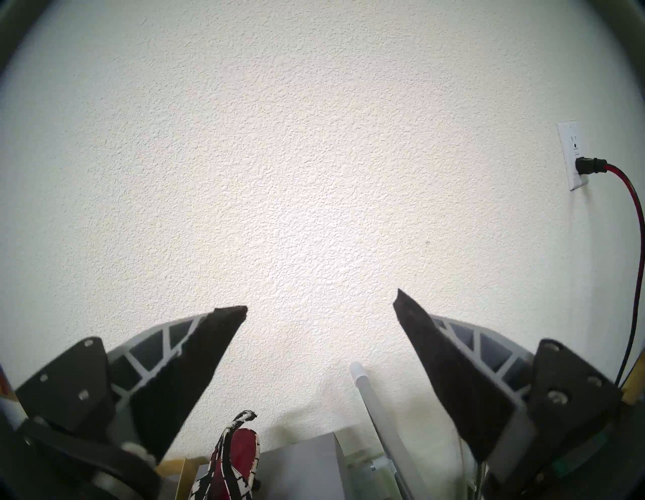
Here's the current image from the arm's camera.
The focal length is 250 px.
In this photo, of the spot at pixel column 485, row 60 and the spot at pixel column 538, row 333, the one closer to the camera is the spot at pixel column 485, row 60.
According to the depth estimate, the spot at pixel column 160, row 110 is 24.7 centimetres from the camera.
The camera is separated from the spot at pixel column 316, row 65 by 26.3 centimetres.
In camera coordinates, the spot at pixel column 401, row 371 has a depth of 32.5 centimetres.
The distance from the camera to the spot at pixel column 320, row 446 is 24.9 centimetres.
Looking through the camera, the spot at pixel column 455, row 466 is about 37.4 centimetres away.
